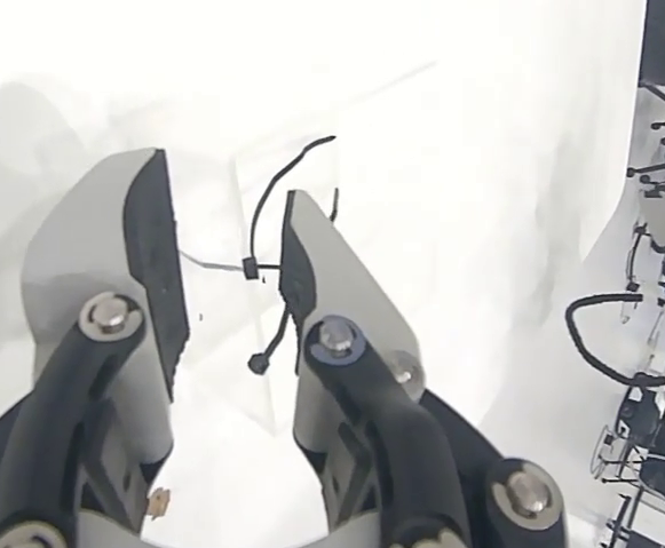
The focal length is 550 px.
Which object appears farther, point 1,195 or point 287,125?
point 287,125

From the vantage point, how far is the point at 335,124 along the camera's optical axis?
0.216m

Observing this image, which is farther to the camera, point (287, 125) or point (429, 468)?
point (287, 125)

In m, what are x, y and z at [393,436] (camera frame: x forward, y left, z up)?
(0.080, -0.008, -0.022)

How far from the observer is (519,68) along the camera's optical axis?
336mm

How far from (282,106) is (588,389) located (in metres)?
4.834

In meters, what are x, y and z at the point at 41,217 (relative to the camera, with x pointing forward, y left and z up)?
(0.130, 0.074, 0.014)

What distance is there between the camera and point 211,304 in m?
0.193

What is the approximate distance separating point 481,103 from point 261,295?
7.08 inches

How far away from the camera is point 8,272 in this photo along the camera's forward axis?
0.128 metres

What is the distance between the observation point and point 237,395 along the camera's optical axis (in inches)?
8.73

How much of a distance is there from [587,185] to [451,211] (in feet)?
0.838

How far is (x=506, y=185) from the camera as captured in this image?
373 mm

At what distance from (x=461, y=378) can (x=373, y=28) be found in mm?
271

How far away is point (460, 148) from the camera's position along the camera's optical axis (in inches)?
12.16

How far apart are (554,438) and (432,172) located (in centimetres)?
437.9

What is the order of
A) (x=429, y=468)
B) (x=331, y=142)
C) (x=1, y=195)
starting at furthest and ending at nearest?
1. (x=331, y=142)
2. (x=1, y=195)
3. (x=429, y=468)

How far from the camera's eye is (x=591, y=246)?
23.10 inches

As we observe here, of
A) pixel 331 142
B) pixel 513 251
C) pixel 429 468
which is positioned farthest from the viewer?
pixel 513 251

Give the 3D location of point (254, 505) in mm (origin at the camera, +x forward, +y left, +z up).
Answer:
(256, 35, -103)

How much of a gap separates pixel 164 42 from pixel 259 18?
3.9 centimetres

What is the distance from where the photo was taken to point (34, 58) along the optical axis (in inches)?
4.49

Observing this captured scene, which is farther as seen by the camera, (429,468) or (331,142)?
(331,142)
